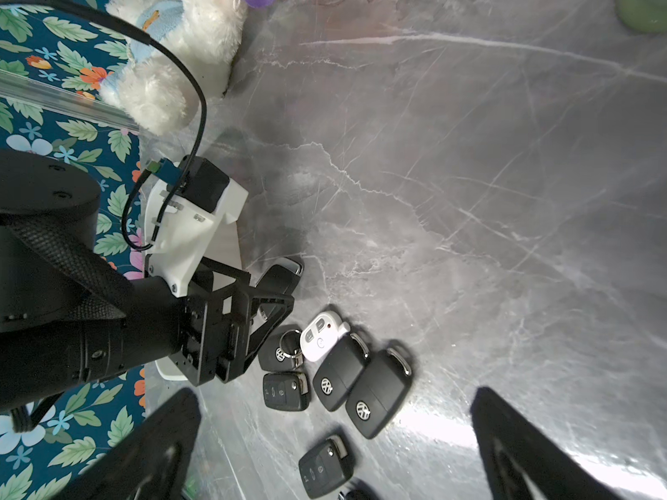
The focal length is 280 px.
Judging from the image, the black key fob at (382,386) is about seven centimetres long.
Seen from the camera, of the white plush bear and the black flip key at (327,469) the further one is the white plush bear.
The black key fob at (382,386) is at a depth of twenty-one centimetres.
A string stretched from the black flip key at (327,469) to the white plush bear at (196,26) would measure forty-two centimetres.
